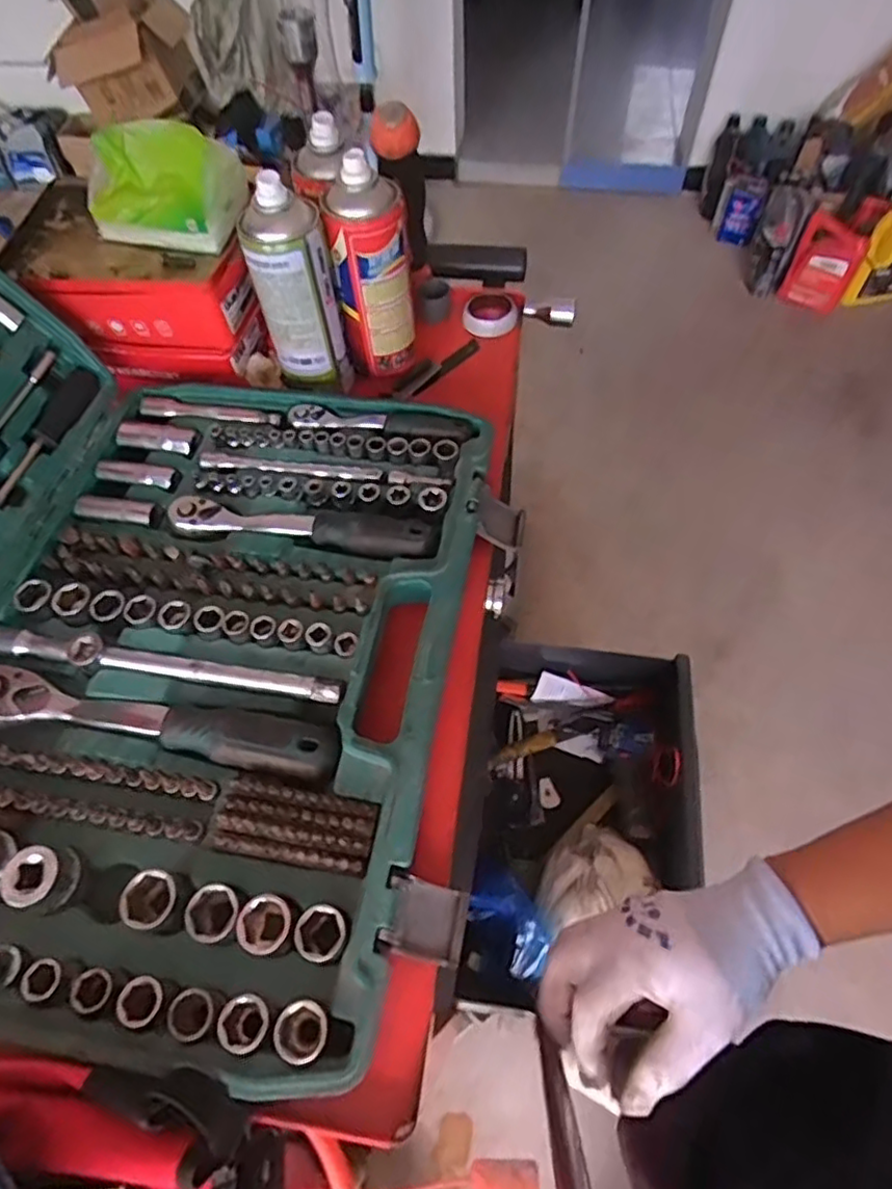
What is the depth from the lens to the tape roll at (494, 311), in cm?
65.9
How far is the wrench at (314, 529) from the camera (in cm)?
48.4
